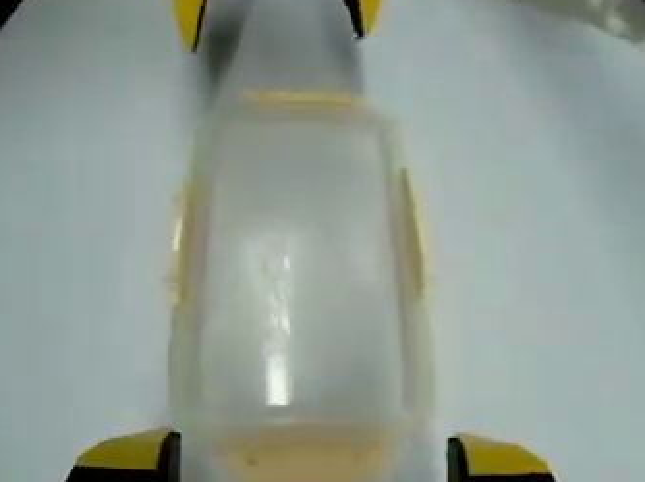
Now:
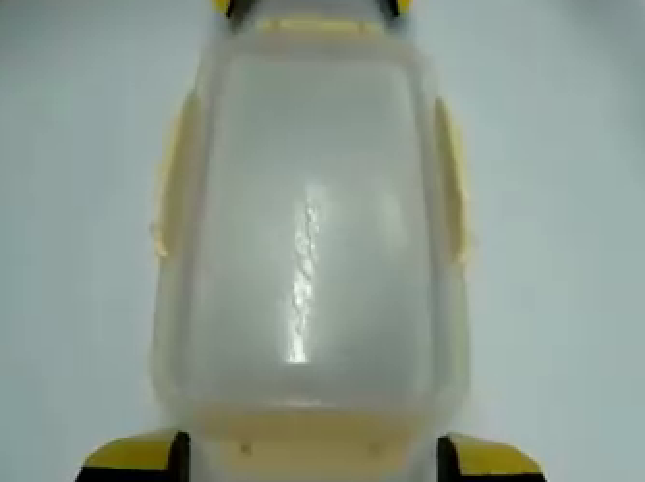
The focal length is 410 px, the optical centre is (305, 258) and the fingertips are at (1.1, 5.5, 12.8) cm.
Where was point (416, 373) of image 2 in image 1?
[388, 390]
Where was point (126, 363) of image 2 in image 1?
[130, 381]
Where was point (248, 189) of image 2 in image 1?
[238, 240]
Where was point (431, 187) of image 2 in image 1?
[397, 239]
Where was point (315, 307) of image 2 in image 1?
[298, 339]
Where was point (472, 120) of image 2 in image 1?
[435, 162]
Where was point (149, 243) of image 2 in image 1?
[160, 289]
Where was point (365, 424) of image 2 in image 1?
[348, 434]
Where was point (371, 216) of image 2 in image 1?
[346, 260]
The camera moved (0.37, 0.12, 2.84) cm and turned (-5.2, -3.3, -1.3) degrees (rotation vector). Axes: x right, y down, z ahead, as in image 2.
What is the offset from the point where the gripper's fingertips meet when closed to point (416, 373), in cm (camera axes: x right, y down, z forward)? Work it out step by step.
In image 1: (388, 390)
Lens distortion: too large to triangulate
Depth by eye ≈ 13.8 cm
Right of the camera ≈ 3.9 cm
Down from the camera ≈ 4.1 cm
Offset = (right, down, depth) - fingertips = (3.9, 4.1, 13.8) - (1.1, 5.5, 12.8) = (2.8, -1.4, 1.0) cm
Would closing now pinch that exact spot? maybe
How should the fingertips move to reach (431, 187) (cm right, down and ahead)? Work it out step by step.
In image 1: (397, 239)
Lens distortion: too large to triangulate
Depth by eye ≈ 16.1 cm
Right of the camera ≈ 5.2 cm
Down from the camera ≈ -2.9 cm
Offset = (right, down, depth) - fingertips = (5.2, -2.9, 16.1) - (1.1, 5.5, 12.8) = (4.1, -8.4, 3.3) cm
Would closing now pinch that exact spot? no
